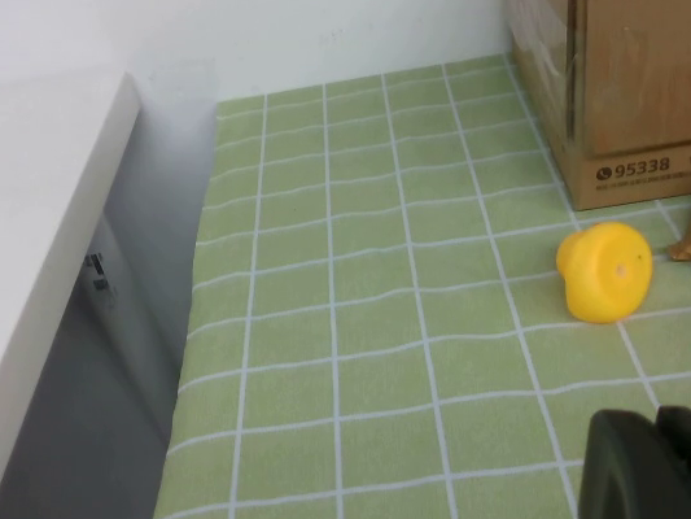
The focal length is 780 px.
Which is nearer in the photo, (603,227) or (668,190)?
(603,227)

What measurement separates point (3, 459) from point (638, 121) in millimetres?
369

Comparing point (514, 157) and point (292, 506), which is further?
point (514, 157)

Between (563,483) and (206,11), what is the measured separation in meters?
0.440

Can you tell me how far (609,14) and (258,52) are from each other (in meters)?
0.316

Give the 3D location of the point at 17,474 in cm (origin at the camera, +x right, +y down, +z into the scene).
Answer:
(-36.7, 24.1, 87.7)

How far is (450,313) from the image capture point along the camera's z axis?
41.8 cm

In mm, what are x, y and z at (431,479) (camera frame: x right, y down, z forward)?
(37, 96, 342)

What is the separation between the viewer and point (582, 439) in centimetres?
34.5

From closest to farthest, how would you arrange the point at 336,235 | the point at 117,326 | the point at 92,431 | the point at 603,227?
the point at 603,227 → the point at 336,235 → the point at 117,326 → the point at 92,431

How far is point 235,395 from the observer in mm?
402

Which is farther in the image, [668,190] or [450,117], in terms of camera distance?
[450,117]

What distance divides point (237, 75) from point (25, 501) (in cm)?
58.5

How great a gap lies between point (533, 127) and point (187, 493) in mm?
336

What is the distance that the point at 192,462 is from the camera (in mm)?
374

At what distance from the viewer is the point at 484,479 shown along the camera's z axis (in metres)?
0.338

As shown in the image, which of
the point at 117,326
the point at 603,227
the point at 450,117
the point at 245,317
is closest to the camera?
the point at 603,227

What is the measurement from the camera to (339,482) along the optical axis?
1.147ft

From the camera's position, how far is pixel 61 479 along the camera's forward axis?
2.910ft

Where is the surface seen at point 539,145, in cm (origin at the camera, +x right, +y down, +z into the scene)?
(12.9, -7.5, 52.4)

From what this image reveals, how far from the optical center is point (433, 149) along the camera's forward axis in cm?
54.2

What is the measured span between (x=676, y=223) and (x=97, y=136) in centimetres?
38.5

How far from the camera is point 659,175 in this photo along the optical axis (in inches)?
17.59
